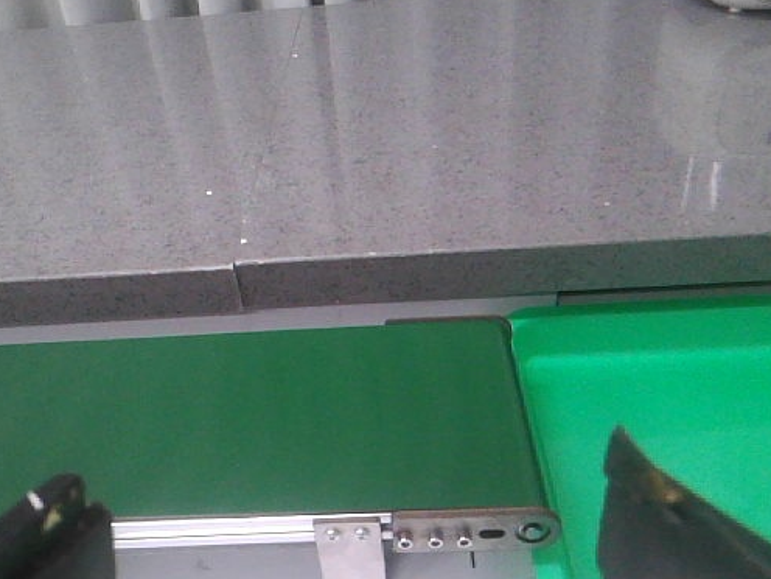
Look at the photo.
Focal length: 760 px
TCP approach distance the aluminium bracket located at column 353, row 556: 229 millimetres
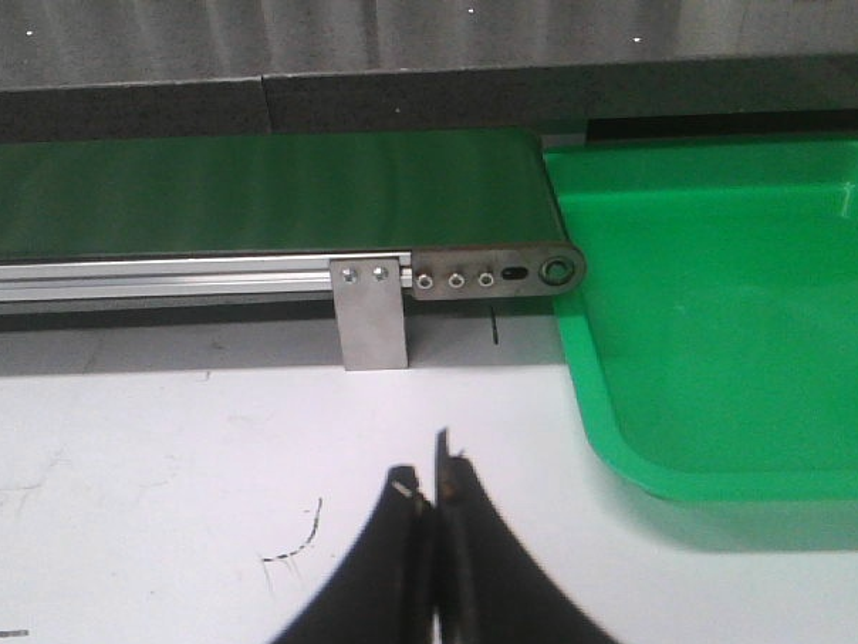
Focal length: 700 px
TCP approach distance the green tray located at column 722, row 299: 286 millimetres
